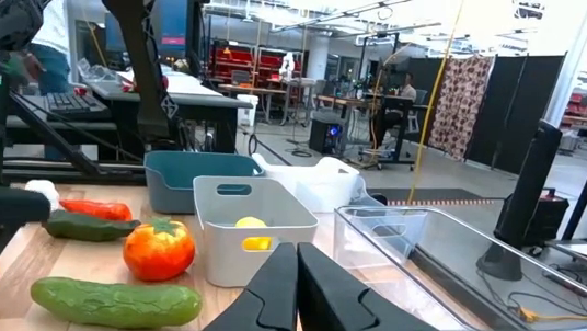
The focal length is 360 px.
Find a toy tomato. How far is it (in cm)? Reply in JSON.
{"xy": [159, 248], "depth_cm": 39.3}
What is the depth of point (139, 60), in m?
0.596
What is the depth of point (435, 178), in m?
4.335
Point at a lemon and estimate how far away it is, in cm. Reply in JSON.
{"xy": [253, 242], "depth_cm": 40.6}
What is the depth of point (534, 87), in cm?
405.3
